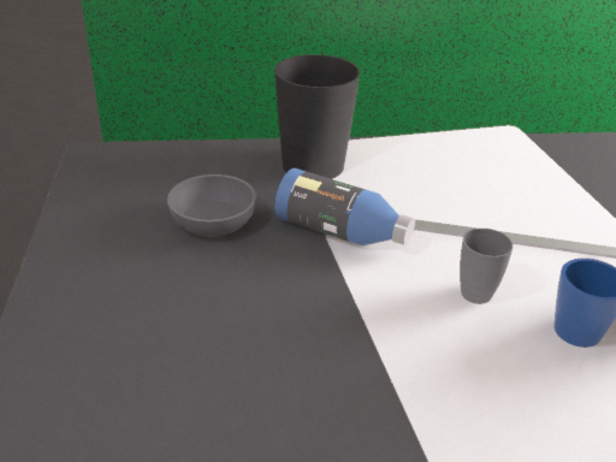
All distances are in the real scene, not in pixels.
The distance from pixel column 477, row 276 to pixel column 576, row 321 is 9.4 centimeters.
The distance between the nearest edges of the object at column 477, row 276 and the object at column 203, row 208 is 22.0 centimeters.
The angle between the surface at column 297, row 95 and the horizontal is 86 degrees.
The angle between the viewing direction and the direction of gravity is 55 degrees.
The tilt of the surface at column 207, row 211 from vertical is 90 degrees.
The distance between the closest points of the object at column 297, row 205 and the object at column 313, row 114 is 4.8 centimeters.
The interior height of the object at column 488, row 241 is 6.1 centimeters.
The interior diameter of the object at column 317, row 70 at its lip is 9.4 centimeters.
